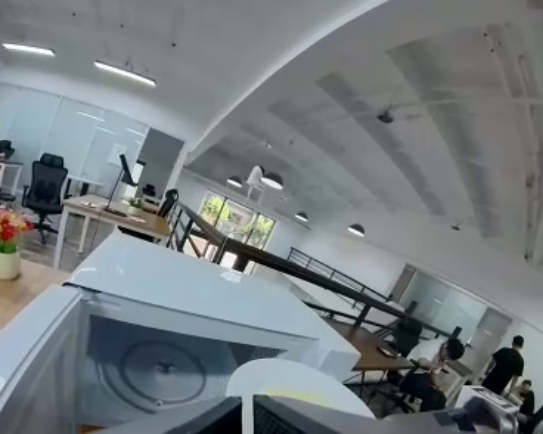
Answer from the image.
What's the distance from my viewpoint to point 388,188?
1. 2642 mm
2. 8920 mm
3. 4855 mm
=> 3. 4855 mm
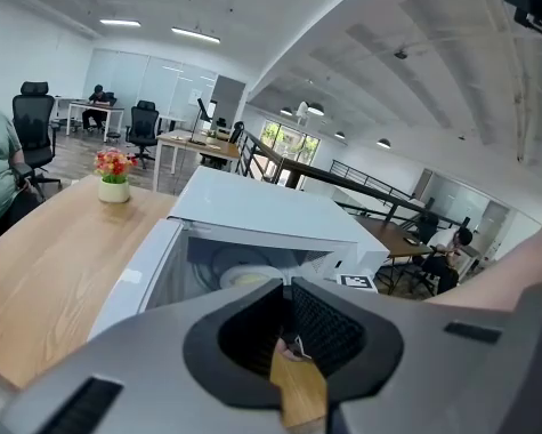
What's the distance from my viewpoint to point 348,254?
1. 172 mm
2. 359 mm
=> 2. 359 mm
